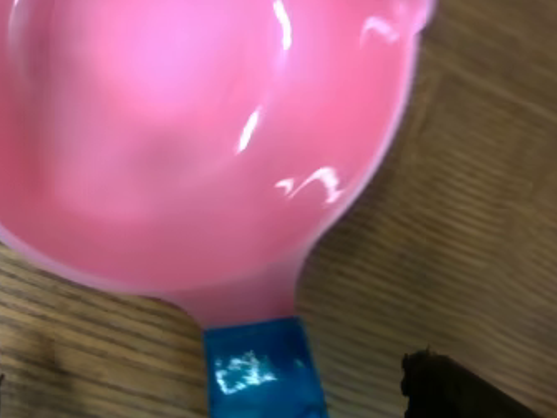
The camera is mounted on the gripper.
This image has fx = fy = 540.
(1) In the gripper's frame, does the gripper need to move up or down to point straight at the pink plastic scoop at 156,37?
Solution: up
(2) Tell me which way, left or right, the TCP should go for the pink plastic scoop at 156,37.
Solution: left
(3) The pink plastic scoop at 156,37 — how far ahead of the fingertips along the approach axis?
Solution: about 3.4 centimeters
